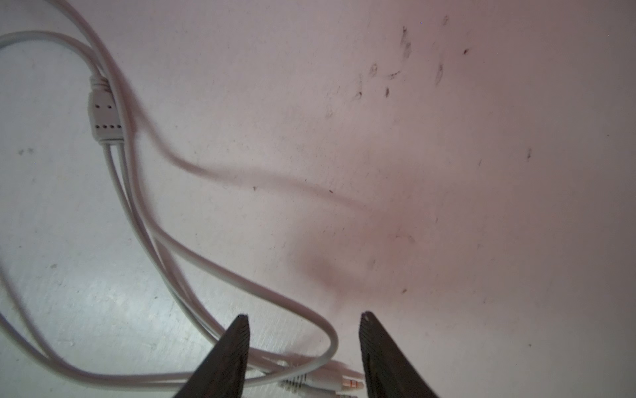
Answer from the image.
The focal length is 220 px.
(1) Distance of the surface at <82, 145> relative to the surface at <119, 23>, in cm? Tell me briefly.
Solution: The estimated distance from the surface at <82, 145> to the surface at <119, 23> is 7.0 cm.
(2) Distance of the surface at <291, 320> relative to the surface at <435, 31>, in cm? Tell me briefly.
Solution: The estimated distance from the surface at <291, 320> to the surface at <435, 31> is 18.6 cm.
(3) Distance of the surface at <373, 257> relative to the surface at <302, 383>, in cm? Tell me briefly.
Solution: The estimated distance from the surface at <373, 257> to the surface at <302, 383> is 8.2 cm.
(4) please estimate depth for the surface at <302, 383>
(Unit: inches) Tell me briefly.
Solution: The surface at <302, 383> lies at roughly 5.3 in from the camera.
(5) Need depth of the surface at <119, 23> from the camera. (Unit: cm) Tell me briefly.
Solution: The surface at <119, 23> appears at a camera distance of 12.8 cm.
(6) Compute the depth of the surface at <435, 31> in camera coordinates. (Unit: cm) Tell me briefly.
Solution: The distance from the camera to the surface at <435, 31> is 13.6 cm.
